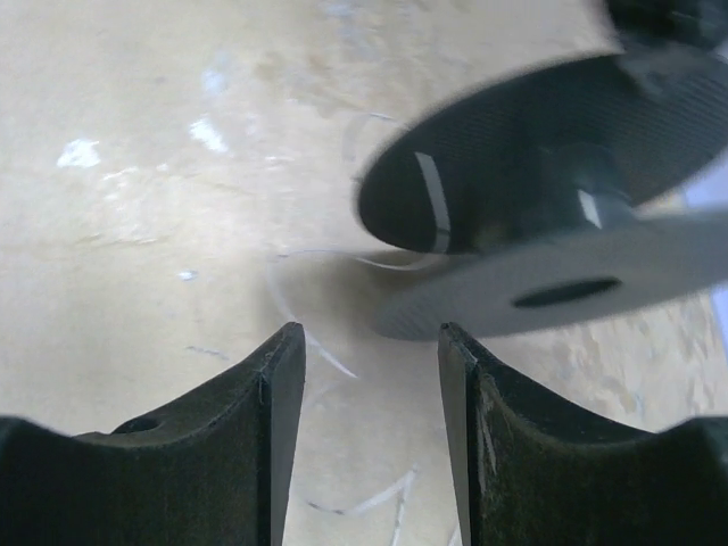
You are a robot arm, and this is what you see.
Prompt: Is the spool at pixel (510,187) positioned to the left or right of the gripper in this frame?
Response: Right

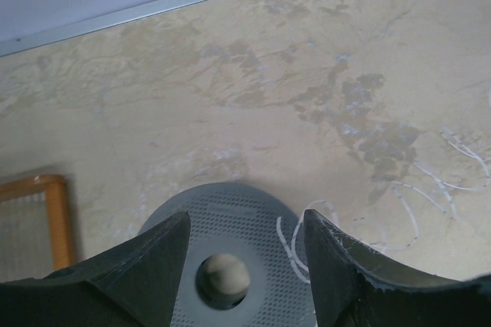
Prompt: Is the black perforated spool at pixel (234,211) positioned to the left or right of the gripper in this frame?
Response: Left

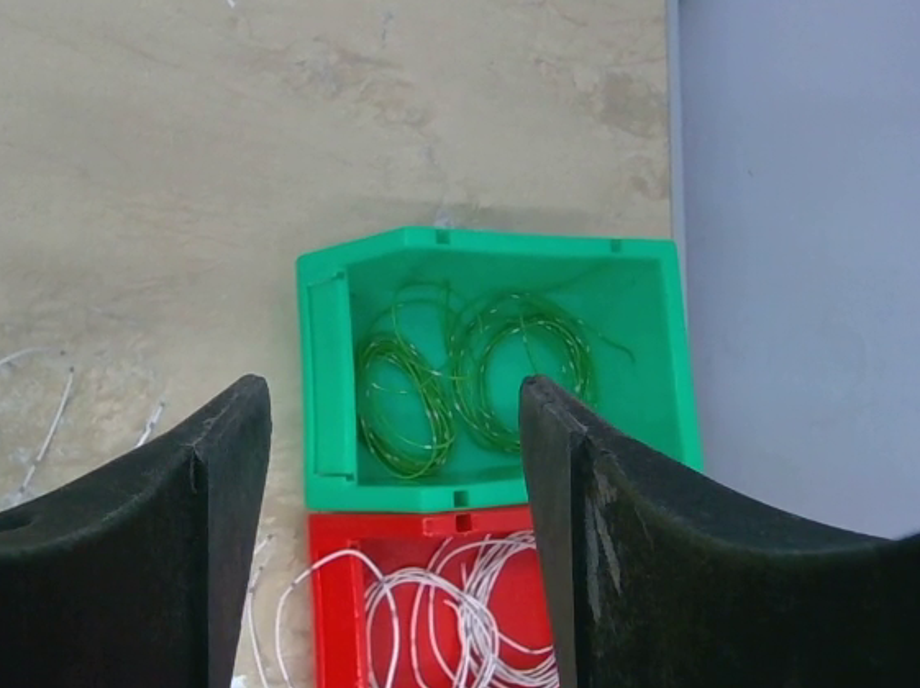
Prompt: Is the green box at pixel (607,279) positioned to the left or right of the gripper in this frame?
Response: Right

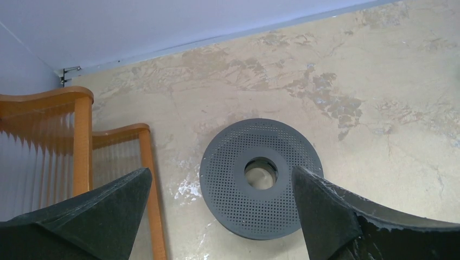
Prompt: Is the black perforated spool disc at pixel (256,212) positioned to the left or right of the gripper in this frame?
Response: Right

